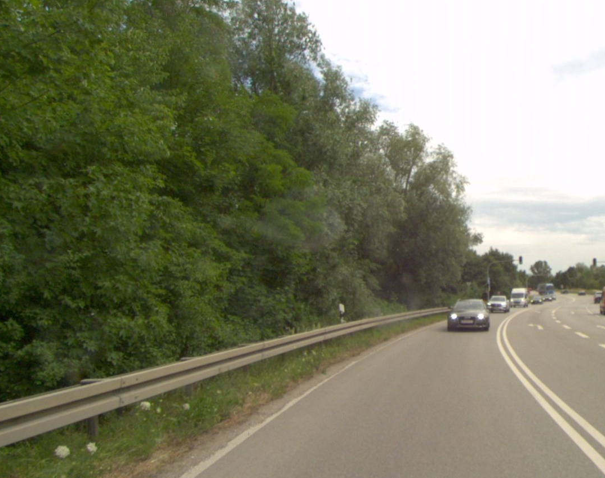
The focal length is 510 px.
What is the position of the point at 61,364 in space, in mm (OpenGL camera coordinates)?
(-3179, -1805, -8143)

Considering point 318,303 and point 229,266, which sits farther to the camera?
point 318,303

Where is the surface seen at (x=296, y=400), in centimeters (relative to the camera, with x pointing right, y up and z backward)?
(-3, -266, -854)

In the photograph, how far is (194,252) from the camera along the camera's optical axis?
1151 cm

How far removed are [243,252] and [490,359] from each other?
22.9 ft

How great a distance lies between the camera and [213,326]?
1069cm

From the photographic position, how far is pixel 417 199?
36942 millimetres

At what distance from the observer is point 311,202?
1800 cm

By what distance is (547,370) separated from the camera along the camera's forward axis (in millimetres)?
10195

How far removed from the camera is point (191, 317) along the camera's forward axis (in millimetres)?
10194

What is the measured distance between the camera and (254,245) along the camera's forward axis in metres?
14.6

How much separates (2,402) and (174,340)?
9.78 feet

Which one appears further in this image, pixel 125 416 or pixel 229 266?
pixel 229 266

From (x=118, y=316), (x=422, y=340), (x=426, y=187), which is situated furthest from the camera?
(x=426, y=187)

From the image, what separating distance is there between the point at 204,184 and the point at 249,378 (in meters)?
4.94

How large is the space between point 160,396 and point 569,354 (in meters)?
11.3

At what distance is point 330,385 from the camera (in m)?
9.71

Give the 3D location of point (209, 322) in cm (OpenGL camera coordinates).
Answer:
(-164, -164, -1061)

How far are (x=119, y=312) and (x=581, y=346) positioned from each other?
13388 millimetres

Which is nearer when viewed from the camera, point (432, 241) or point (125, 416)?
point (125, 416)

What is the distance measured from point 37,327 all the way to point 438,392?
18.9 feet

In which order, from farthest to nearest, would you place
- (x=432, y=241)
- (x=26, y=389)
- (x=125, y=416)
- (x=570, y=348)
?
1. (x=432, y=241)
2. (x=570, y=348)
3. (x=26, y=389)
4. (x=125, y=416)

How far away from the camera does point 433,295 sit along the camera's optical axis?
41.4 meters
